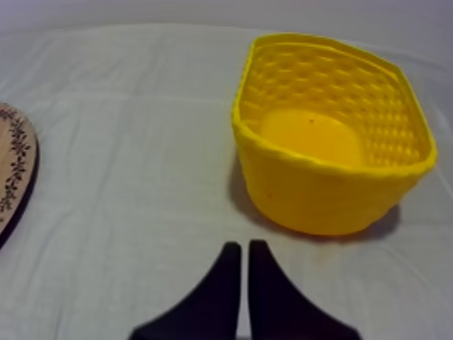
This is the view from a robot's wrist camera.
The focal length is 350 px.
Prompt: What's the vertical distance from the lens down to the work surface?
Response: about 262 millimeters

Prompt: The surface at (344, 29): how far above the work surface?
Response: about 32 millimeters

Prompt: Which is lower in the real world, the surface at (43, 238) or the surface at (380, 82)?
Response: the surface at (43, 238)

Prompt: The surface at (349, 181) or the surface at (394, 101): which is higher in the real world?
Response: the surface at (349, 181)

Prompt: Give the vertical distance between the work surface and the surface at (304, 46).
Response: about 90 millimeters

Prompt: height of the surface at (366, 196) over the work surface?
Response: about 75 millimeters

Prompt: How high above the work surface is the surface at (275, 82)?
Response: about 41 millimeters

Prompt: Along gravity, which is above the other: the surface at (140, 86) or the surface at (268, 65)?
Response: the surface at (268, 65)

